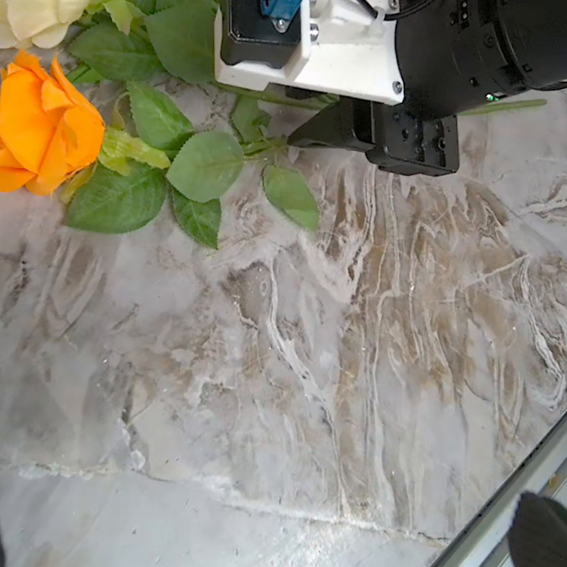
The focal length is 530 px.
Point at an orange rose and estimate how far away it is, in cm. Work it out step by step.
Location: (47, 126)
Opposite edges: (28, 190), (62, 71)
Size in pixels = sqrt((62 - 28)**2 + (190 - 71)**2) = 124 px
Actual size ~ 5.6 cm
Depth = focal length * actual size / size in pixels = 530 * 5.6 / 124 = 23.9 cm
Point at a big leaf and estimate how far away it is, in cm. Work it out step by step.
Location: (211, 159)
Opposite edges: (186, 196), (229, 133)
Size in pixels = sqrt((229 - 186)**2 + (196 - 133)**2) = 76 px
Actual size ~ 4.4 cm
Depth = focal length * actual size / size in pixels = 530 * 4.4 / 76 = 30.7 cm
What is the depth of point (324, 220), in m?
0.358
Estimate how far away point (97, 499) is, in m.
0.250
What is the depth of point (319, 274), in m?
0.342
